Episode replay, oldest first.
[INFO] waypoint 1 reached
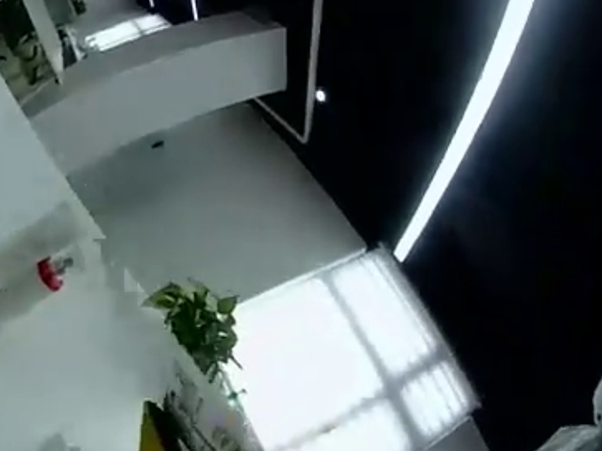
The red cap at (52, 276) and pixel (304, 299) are 2.6 m apart.
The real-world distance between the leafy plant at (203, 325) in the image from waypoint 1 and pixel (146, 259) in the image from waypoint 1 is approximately 2.0 m.
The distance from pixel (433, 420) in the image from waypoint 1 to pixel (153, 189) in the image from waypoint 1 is 3.3 m.
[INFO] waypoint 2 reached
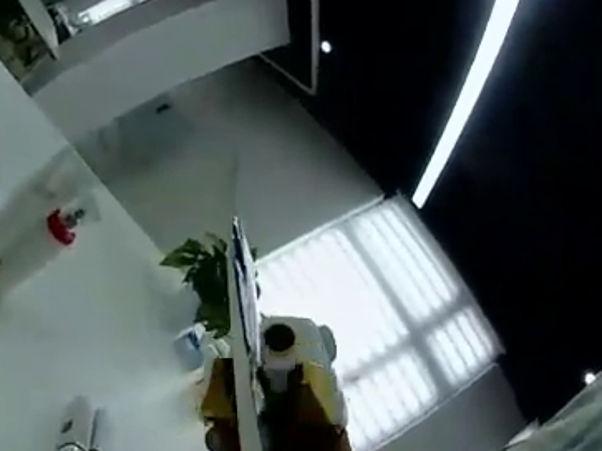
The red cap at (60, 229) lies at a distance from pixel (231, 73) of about 3.9 m.
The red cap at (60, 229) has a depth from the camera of 0.3 m.
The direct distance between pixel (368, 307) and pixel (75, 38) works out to 3.3 m.
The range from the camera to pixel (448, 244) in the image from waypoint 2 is 3.0 m.
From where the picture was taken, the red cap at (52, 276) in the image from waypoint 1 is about 0.3 m away.
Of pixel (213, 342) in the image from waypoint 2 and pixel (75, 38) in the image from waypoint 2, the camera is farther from pixel (75, 38) in the image from waypoint 2.
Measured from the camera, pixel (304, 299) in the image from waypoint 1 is 2.9 m away.
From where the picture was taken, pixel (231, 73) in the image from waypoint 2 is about 3.7 m away.
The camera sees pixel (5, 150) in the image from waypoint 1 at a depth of 0.5 m.
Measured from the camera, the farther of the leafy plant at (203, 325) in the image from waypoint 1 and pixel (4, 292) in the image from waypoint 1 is the leafy plant at (203, 325) in the image from waypoint 1.
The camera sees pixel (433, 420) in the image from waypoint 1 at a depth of 2.4 m.
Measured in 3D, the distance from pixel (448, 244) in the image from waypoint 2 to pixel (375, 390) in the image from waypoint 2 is 1.5 m.
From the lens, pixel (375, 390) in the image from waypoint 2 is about 2.4 m away.
